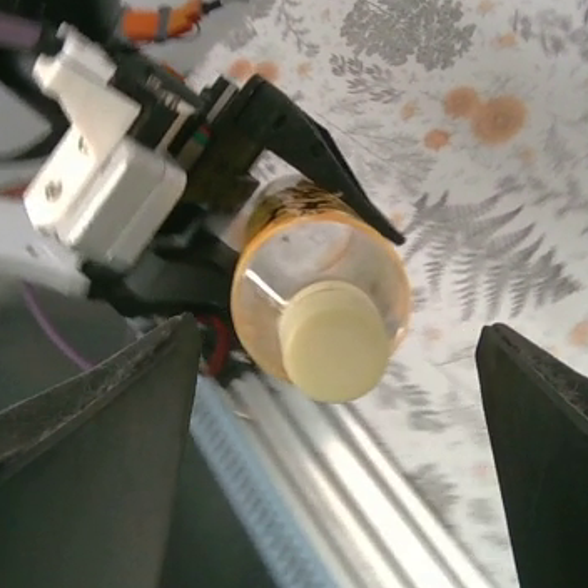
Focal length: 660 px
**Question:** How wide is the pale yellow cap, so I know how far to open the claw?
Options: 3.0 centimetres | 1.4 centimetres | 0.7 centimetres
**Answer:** 3.0 centimetres

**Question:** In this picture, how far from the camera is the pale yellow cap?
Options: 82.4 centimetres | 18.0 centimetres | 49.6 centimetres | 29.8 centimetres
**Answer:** 18.0 centimetres

